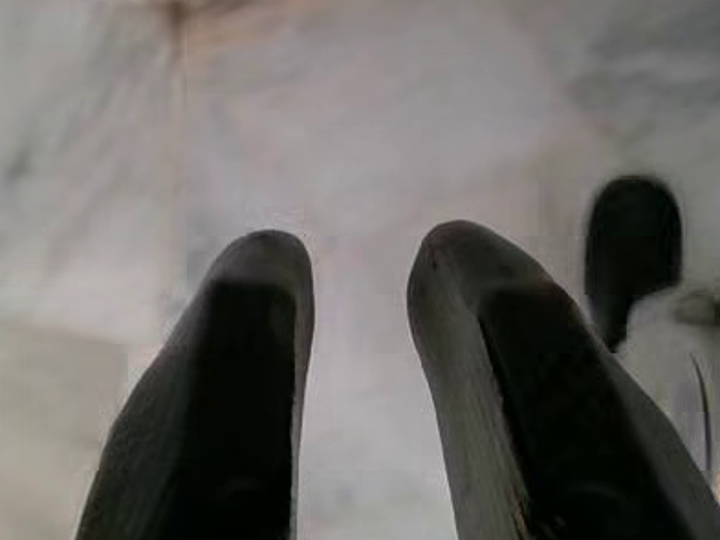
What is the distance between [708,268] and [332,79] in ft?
1.15

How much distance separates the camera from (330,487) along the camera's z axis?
70.8 cm

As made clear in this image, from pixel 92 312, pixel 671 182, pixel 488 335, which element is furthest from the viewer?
pixel 92 312

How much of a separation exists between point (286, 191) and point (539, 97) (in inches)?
9.22

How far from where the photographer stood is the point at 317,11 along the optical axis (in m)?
0.65

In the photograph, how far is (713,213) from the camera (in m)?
0.62

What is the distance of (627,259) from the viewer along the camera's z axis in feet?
2.03

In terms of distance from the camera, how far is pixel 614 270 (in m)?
0.63

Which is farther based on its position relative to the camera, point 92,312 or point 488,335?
point 92,312

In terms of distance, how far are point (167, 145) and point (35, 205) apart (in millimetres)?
168

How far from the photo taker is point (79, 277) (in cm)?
73.6

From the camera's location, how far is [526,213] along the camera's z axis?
2.124ft

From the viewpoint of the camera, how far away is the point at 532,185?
0.64m

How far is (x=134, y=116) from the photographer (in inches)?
27.35

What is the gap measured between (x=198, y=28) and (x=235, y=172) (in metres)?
0.14

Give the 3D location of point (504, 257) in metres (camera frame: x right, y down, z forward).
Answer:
(0.016, -0.002, 0.087)

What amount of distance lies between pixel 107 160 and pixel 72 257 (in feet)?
0.35

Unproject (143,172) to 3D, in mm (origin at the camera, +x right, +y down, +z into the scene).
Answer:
(-208, -93, 699)

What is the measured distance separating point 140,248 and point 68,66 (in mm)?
197

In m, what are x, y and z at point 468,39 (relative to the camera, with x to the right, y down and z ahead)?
(0.092, -0.198, 0.632)

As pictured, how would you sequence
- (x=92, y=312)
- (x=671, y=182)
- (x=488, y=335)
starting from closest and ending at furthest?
(x=488, y=335) → (x=671, y=182) → (x=92, y=312)

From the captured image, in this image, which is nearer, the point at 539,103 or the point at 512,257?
the point at 512,257

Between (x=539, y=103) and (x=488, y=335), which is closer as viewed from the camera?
(x=488, y=335)
